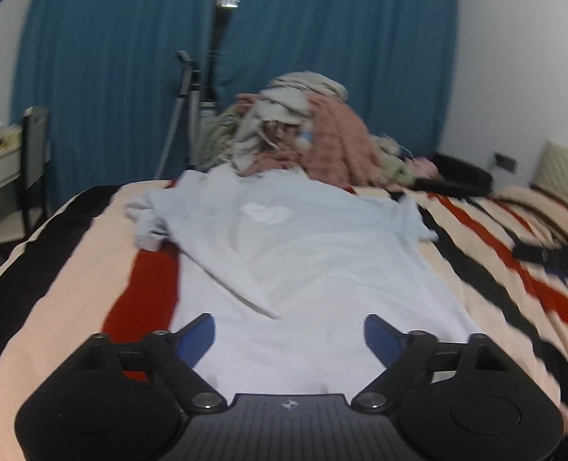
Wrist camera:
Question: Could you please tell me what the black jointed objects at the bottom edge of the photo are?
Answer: They appear to be the fingers of the gripper holding the camera.

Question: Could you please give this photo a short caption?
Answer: Robot gripper facing a spread-out garment

Question: Which object, point <213, 109> or the point at pixel <306, 259>, has more distance to the camera? Answer in a sentence.
Answer: Depth comparison of point <213, 109> and the point at pixel <306, 259>: the farther is point <213, 109>.

Question: camera to point <135, 137> distance pls
Give it in centimeters. No need to be exact. Tell me briefly.
Answer: Point <135, 137> is at a depth of 141 cm.

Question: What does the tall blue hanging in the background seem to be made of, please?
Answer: It seems to be made of fabric, like a curtain.

Question: For this image, determine the depth of point <357, 217>. Give it in centimeters. No need to be exact. Tell me briefly.
Answer: Measured from the camera, point <357, 217> is 60 cm away.

